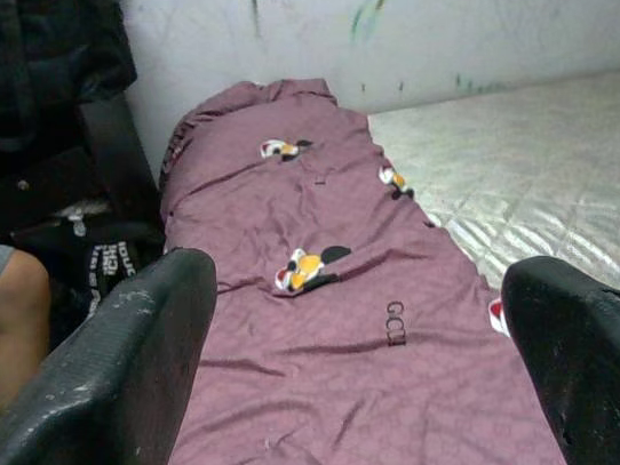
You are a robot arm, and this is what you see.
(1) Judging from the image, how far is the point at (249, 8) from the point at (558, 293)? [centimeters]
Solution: The distance is about 132.1 cm.
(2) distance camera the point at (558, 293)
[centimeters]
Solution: 7.9 cm or so.
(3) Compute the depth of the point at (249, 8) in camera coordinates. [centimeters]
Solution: That's 124.1 cm.
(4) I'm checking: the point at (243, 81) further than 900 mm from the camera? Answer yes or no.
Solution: yes
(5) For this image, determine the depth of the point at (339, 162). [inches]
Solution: Roughly 40.3 in from the viewpoint.
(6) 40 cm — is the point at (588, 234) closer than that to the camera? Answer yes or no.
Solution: no
